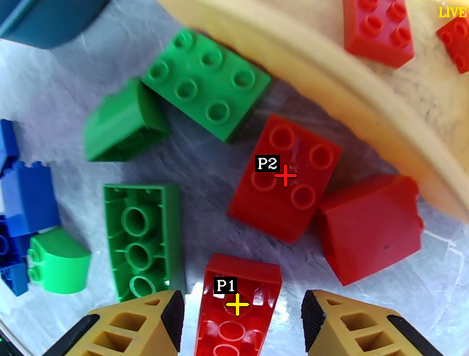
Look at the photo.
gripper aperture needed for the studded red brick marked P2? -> roughly 3.0 cm
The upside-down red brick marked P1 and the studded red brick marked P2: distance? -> roughly 5.6 cm
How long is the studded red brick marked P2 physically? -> roughly 4.3 cm
